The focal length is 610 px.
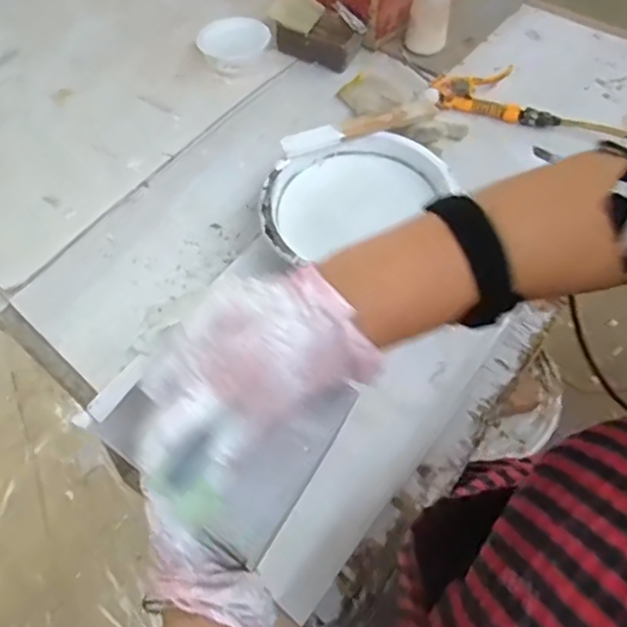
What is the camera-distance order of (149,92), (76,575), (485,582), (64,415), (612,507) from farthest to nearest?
(149,92)
(64,415)
(76,575)
(485,582)
(612,507)

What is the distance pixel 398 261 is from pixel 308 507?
38.1 centimetres

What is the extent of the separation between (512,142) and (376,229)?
25.8 centimetres

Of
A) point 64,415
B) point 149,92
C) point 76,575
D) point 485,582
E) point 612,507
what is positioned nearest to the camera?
point 612,507

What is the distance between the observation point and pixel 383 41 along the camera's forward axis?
89.9 centimetres

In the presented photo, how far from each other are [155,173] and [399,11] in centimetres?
46.8

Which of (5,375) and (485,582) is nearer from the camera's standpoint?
(485,582)

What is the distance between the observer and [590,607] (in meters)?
0.25

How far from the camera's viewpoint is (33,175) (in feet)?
2.64

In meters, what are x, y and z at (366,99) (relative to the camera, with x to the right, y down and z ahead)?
(0.077, -0.312, 0.844)

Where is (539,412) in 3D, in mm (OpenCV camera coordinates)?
(374, 155, 1075)

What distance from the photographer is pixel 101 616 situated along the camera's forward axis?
571 mm

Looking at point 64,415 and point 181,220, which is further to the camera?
point 181,220

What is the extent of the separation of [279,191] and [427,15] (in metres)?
0.40

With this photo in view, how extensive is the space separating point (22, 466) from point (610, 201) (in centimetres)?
58.8

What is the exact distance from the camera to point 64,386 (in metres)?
0.68

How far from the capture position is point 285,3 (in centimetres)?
88.5

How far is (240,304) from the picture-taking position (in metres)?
0.31

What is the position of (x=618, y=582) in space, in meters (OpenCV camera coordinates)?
(0.111, 0.095, 0.247)

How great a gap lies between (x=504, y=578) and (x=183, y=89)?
31.74 inches

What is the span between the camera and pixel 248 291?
32.2cm

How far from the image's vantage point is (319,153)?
28.62 inches

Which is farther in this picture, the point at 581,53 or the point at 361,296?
the point at 581,53
